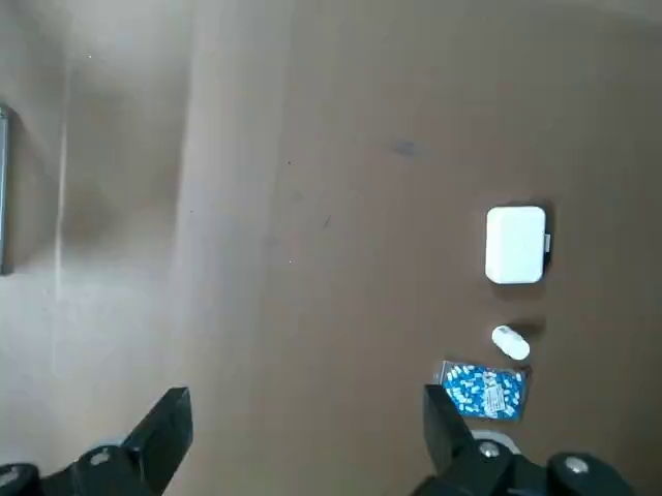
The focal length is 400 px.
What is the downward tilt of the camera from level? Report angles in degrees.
Roughly 81 deg.
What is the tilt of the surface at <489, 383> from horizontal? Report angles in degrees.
Roughly 5 deg.
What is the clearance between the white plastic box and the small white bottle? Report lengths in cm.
Roughly 7 centimeters.
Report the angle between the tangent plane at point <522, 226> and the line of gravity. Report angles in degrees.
Roughly 86 deg.
